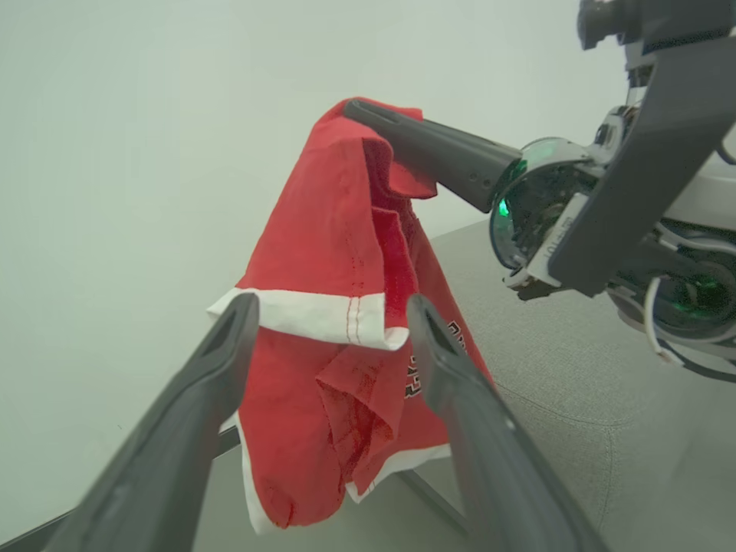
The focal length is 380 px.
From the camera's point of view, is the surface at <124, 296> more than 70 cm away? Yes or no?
no

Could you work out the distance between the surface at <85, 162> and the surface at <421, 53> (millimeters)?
655 mm

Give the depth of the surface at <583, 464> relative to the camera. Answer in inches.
15.7 in

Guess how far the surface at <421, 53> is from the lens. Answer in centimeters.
77.5 cm

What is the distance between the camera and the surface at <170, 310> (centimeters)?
57.8 cm

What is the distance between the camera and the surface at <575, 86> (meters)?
1.209 m

